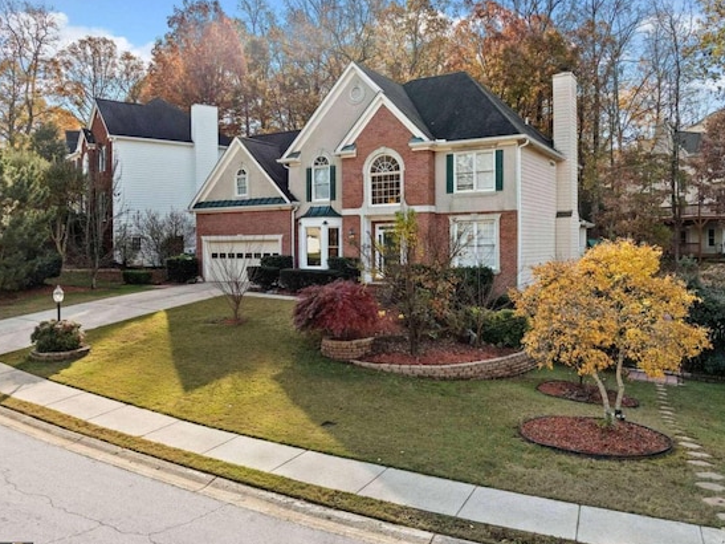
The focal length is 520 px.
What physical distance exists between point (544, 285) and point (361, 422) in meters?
3.52

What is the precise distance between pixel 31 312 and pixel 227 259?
8547mm

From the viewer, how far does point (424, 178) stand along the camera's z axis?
19.2 metres

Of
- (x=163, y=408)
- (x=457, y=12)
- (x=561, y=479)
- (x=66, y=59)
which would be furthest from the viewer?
(x=66, y=59)

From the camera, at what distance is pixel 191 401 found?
29.9ft

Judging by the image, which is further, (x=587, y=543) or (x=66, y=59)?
(x=66, y=59)

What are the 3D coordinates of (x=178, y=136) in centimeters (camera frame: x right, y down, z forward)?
(-1119, -826, 3136)

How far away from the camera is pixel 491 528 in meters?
5.03

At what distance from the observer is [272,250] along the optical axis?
23402 millimetres

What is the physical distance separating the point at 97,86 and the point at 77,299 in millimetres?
30107

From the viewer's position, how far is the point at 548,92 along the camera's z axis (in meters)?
29.8

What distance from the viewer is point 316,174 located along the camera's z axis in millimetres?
22321

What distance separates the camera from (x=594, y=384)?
11.2 metres

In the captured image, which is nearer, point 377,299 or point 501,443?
point 501,443

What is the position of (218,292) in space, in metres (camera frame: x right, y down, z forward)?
(-5.61, 0.79, 20.25)

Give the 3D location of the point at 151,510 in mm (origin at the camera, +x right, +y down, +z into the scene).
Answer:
(-2194, 2473, 5502)

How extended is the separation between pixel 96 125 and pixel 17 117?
14984 millimetres

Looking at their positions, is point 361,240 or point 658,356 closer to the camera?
point 658,356

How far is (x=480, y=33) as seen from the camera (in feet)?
106

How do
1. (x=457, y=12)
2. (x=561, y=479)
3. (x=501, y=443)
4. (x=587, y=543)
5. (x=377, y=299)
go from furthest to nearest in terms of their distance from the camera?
(x=457, y=12) → (x=377, y=299) → (x=501, y=443) → (x=561, y=479) → (x=587, y=543)

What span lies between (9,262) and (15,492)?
17892 millimetres

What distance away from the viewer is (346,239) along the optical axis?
21.1m

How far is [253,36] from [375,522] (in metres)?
42.3
